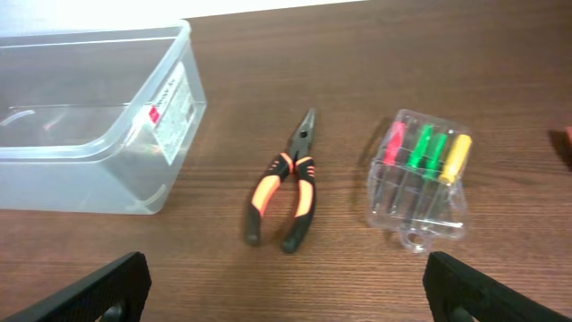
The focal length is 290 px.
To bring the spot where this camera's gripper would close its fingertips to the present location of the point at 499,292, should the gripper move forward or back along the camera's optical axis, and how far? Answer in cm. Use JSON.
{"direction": "back", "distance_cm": 3.0}

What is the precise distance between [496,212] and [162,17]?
0.62m

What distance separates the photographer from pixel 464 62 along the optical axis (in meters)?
0.37

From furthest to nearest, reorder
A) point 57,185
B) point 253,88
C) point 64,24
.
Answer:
point 64,24 → point 253,88 → point 57,185

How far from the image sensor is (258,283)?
21.4 cm

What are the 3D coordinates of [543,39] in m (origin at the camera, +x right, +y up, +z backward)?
(0.348, 0.161, -0.384)

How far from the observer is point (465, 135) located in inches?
10.45

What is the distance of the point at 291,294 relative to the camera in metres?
0.21

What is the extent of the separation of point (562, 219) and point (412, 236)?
0.12 m

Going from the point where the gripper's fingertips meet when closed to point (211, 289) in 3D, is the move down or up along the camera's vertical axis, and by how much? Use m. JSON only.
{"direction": "down", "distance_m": 0.061}

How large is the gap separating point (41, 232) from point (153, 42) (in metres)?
0.22

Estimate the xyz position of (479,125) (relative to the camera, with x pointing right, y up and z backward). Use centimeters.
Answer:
(20.1, 3.5, -29.5)

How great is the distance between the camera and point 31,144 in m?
0.35

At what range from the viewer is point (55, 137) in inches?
14.08

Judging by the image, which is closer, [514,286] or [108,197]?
[514,286]

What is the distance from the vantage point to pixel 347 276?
21.1 cm

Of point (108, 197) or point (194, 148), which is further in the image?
point (194, 148)

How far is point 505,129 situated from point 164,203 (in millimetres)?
342

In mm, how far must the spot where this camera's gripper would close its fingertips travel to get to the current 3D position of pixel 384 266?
147

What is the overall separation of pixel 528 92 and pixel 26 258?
52.7 centimetres

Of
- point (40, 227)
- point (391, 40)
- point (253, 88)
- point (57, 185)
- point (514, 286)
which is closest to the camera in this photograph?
point (514, 286)

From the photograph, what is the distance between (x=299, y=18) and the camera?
51.1cm

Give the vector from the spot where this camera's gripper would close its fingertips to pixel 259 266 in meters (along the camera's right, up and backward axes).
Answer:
(-0.018, -0.047, -0.128)

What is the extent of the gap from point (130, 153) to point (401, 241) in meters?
0.22

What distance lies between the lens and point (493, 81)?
339 mm

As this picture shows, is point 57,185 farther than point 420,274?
Yes

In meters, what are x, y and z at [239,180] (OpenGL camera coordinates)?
(-0.043, -0.020, -0.281)
